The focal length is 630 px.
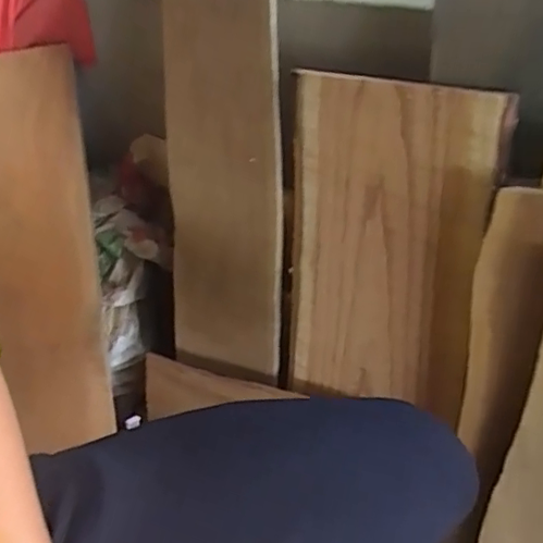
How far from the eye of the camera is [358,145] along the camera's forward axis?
0.648 metres

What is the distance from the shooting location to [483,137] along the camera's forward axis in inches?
23.69

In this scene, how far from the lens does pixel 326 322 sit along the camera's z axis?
769mm

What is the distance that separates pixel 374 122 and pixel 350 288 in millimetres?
194

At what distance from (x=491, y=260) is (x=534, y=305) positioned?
0.056 meters

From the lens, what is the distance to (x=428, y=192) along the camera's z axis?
605mm

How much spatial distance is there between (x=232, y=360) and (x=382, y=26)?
45.3 centimetres

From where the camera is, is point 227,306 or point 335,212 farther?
point 227,306

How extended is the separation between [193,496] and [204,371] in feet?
1.467

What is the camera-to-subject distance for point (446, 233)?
0.625 metres

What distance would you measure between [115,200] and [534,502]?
2.401ft

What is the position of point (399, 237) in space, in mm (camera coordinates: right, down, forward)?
(132, -34, 661)

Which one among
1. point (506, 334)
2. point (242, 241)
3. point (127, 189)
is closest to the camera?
point (506, 334)

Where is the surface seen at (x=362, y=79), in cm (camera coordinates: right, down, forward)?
(8.9, -18.8, 63.6)

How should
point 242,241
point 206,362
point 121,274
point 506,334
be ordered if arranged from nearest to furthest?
point 506,334, point 242,241, point 206,362, point 121,274

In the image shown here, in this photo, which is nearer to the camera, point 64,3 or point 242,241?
point 242,241

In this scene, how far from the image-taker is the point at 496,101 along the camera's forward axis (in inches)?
22.97

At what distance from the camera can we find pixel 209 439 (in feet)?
1.538

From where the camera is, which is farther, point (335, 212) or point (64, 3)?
point (64, 3)

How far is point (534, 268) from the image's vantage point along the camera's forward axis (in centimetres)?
57.5

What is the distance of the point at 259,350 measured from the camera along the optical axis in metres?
0.834

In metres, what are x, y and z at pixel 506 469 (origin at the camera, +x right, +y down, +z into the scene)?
(0.240, 0.203, 0.644)

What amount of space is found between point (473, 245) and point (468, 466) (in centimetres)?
22.4
